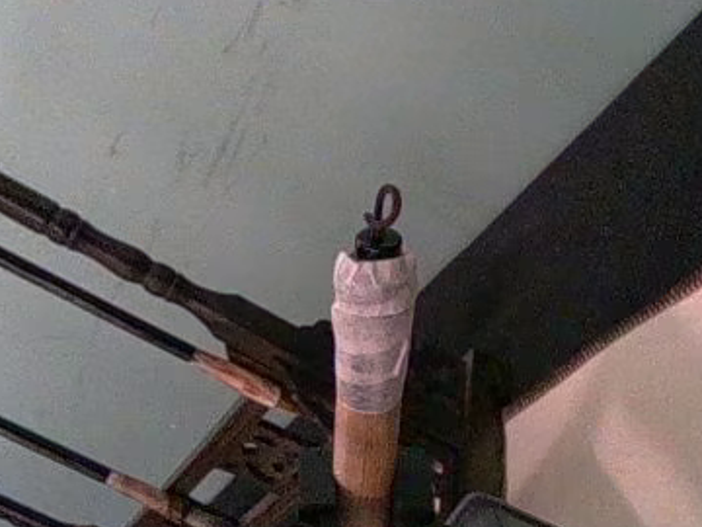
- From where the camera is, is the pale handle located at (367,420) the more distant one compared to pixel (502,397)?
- No.
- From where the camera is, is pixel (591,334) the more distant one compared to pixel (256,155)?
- No.
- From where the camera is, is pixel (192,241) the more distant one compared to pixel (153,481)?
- No.
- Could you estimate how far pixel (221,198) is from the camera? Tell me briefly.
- The distance between the lens and pixel (221,198) is 49 cm.
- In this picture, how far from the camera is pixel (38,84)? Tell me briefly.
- The image puts pixel (38,84) at a depth of 45 cm.
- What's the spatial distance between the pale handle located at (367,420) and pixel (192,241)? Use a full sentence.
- Measured point to point, the pale handle located at (367,420) and pixel (192,241) are 40 cm apart.
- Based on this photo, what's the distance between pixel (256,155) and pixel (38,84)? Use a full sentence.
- Pixel (38,84) lies at a distance from pixel (256,155) of about 14 cm.
